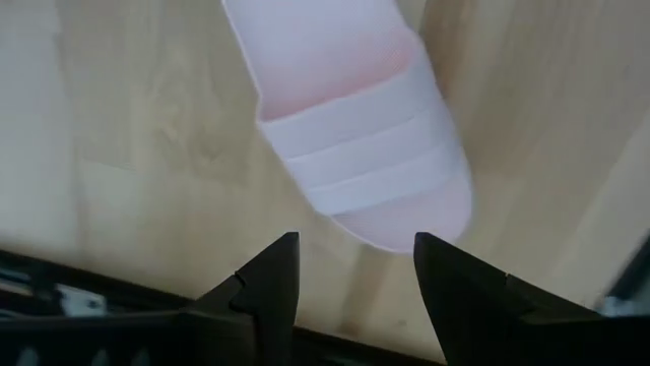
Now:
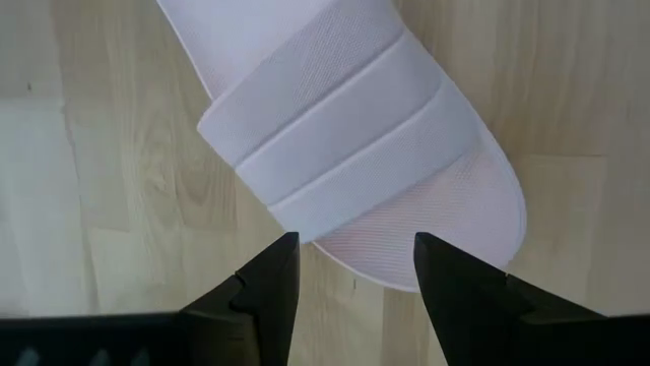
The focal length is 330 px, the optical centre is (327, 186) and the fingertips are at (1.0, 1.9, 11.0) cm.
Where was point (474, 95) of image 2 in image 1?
[461, 122]
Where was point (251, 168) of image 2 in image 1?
[298, 163]
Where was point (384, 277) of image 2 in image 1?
[369, 237]
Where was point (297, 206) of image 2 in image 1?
[327, 193]
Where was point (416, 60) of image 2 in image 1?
[438, 121]
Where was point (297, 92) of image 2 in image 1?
[349, 127]
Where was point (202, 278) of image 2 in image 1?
[205, 219]
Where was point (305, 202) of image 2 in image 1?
[334, 192]
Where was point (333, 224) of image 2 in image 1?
[349, 207]
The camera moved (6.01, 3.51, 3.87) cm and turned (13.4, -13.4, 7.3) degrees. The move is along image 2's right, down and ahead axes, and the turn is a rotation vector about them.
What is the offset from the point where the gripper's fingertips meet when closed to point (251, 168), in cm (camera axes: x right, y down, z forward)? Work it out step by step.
Match in image 1: (298, 163)
Lens distortion: small
Corrected for the turn = (298, 163) rotated by (-13.4, 13.4, -7.3) degrees = (378, 240)
Parallax in x = 378 - 251 = 127 px
Pixels from centre = 378 - 327 = 51 px
Depth = (focal length * move right - pixels from centre * move ahead) / parallax = (330 * 6.01 - 51 * 3.87) / 127 = (1983.3 - 197.37) / 127 = 1785.93 / 127 = 14.1 cm
Right of the camera = (x - centre x) * depth / focal length = (251 - 327) * 14.1 / 330 = -3.2 cm
Down from the camera = (y - centre y) * depth / focal length = (168 - 186) * 14.1 / 330 = -0.8 cm
From the fingertips = (right, down, depth) - fingertips = (-3.2, -0.8, 14.1) - (1.0, 1.9, 11.0) = (-4.2, -2.7, 3.1) cm
Between the fingers? no
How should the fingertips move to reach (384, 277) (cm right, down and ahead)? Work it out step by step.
Match in image 1: (369, 237)
Lens distortion: small
Corrected for the turn = (369, 237) rotated by (-13.4, 13.4, -7.3) degrees = (470, 315)
Parallax in x = 470 - 384 = 86 px
Pixels from centre = 470 - 327 = 143 px
Depth = (focal length * move right - pixels from centre * move ahead) / parallax = (330 * 6.01 - 143 * 3.87) / 86 = (1983.3 - 553.41) / 86 = 1429.89 / 86 = 16.6 cm
Right of the camera = (x - centre x) * depth / focal length = (384 - 327) * 16.6 / 330 = 2.9 cm
Down from the camera = (y - centre y) * depth / focal length = (277 - 186) * 16.6 / 330 = 4.6 cm
From the fingertips = (right, down, depth) - fingertips = (2.9, 4.6, 16.6) - (1.0, 1.9, 11.0) = (1.9, 2.7, 5.6) cm
Between the fingers? no
